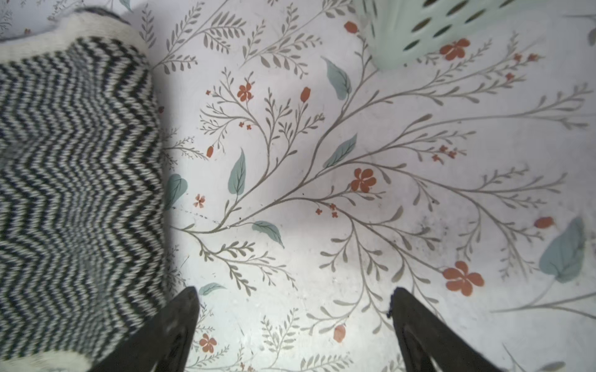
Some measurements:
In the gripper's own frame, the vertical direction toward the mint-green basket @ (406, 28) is up.
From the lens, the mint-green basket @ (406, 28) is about 3.7 inches away.
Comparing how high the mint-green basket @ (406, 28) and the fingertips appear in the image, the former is higher.
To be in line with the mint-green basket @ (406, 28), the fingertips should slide 1.9 inches to the right.
